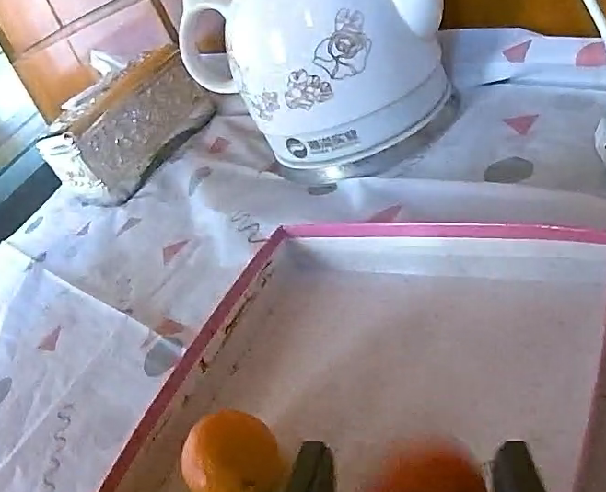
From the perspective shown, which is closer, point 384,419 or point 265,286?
point 384,419

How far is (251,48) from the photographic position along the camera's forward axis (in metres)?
0.37

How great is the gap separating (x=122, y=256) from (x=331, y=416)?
0.29 metres

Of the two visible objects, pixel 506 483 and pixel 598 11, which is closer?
pixel 506 483

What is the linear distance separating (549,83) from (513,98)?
0.100 feet

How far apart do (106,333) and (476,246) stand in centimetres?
26.4

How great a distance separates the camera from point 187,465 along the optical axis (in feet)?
0.68

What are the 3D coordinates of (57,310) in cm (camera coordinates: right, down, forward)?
(-21.2, 4.9, 45.2)

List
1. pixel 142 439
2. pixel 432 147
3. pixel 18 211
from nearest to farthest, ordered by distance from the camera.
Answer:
pixel 142 439 → pixel 432 147 → pixel 18 211

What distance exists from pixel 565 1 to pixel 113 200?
453 mm

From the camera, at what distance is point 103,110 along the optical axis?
0.54 meters

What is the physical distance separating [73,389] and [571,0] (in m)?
0.45

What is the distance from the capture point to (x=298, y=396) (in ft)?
0.84

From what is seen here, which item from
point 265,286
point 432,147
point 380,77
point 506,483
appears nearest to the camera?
point 506,483

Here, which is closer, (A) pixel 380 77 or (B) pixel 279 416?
(B) pixel 279 416

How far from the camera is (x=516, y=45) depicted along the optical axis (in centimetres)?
39.0

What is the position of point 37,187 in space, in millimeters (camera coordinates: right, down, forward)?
(-411, -97, 802)

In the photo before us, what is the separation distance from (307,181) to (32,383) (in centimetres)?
25.6

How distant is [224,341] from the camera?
284mm

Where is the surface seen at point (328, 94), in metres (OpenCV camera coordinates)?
(0.014, -0.098, 0.358)

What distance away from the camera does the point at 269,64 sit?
361 mm

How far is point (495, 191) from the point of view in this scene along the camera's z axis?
28.7cm

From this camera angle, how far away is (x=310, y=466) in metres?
0.11
